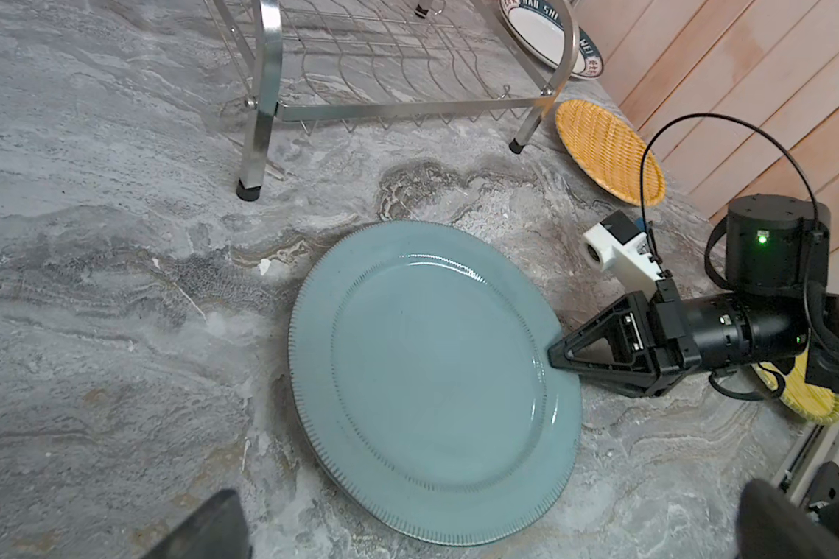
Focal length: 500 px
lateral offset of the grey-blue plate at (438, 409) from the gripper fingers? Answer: left: 3.6 centimeters
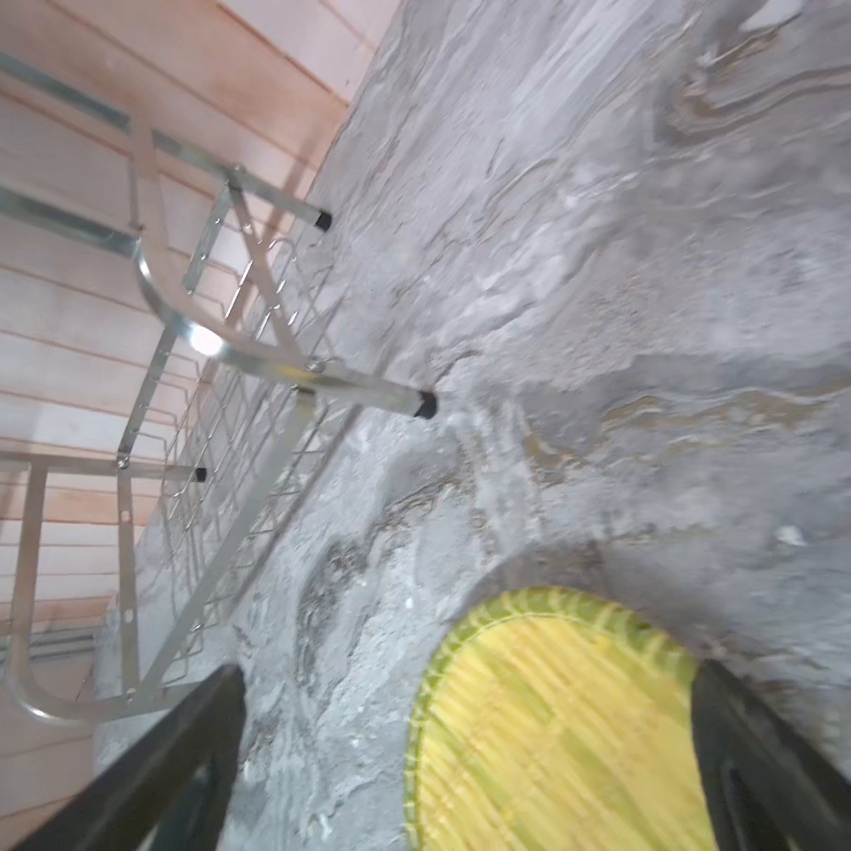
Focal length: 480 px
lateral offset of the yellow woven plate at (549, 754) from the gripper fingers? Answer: right: 3.2 centimeters
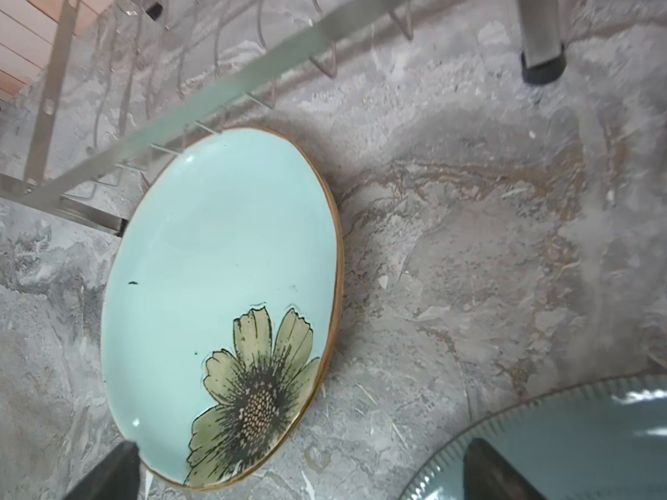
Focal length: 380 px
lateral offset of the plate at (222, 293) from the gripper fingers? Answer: left: 5.5 centimeters
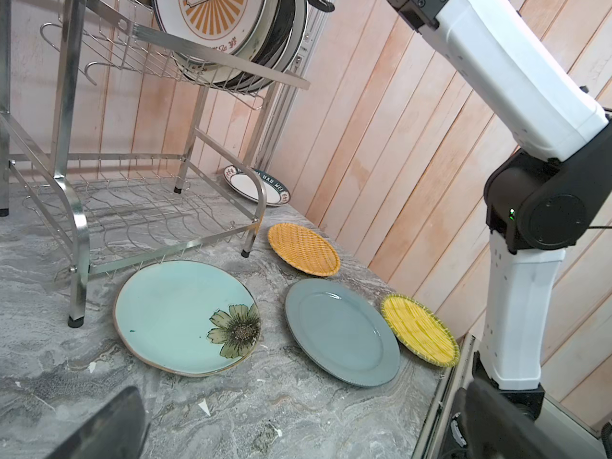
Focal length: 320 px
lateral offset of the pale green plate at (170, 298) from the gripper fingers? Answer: left: 19.2 centimeters
